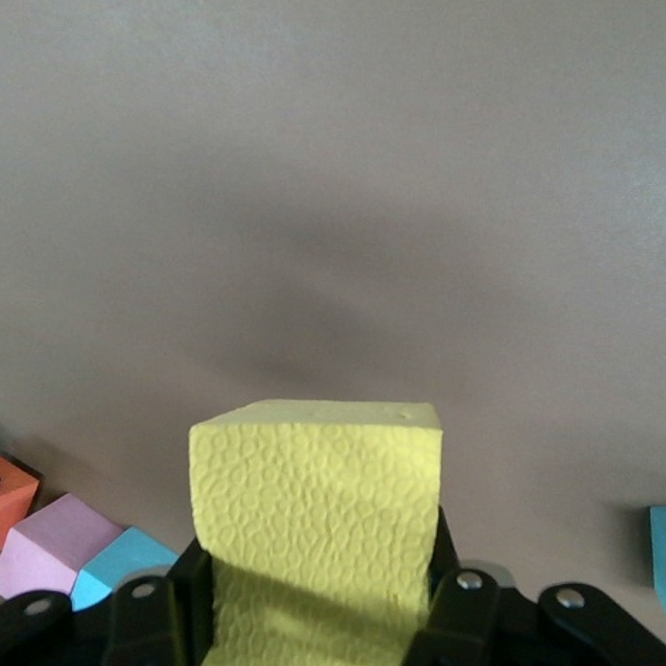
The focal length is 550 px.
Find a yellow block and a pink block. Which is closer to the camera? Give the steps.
Yellow block: pixel (314, 495), depth ~ 12.1 cm
Pink block: pixel (44, 553), depth ~ 39.5 cm
Comparison: 12.1 < 39.5
Closer: yellow block
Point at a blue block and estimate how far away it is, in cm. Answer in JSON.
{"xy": [136, 552], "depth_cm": 42.1}
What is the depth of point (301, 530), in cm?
12.1
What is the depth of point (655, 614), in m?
0.35
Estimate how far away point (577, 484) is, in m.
0.34
